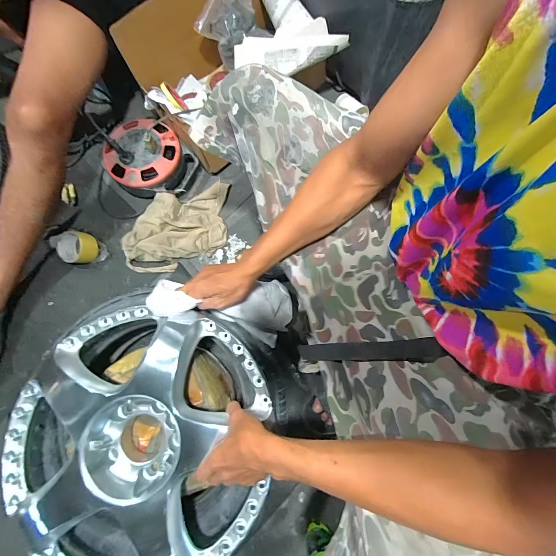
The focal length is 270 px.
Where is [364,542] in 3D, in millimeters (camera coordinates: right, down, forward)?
(90, 275, 286)

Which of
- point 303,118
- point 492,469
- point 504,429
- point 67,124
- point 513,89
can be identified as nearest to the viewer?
point 513,89

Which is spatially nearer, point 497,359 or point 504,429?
point 497,359

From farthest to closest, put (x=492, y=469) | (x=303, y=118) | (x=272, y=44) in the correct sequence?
(x=272, y=44) > (x=303, y=118) > (x=492, y=469)

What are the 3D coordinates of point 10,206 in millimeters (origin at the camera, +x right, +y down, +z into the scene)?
(-584, -155, 600)

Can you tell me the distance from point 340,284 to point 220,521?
472 mm

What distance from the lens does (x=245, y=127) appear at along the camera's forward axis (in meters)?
0.39

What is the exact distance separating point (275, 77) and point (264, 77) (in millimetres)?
16

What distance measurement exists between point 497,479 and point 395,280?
0.22 meters

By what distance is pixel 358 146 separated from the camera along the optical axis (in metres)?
0.32

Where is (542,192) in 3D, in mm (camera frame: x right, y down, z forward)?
(151, -49, 157)

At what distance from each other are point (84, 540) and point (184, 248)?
0.60 m

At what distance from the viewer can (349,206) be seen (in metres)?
0.38

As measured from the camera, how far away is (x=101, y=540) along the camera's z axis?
0.48m

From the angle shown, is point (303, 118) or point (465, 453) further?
point (303, 118)

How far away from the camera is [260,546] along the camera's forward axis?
63.0 cm

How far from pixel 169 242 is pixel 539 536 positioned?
77.4cm

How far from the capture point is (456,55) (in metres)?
0.20

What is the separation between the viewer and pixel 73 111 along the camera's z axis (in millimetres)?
609

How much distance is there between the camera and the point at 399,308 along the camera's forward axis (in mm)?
372

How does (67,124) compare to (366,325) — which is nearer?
(366,325)

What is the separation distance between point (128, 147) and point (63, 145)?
164 millimetres

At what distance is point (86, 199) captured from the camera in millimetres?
891
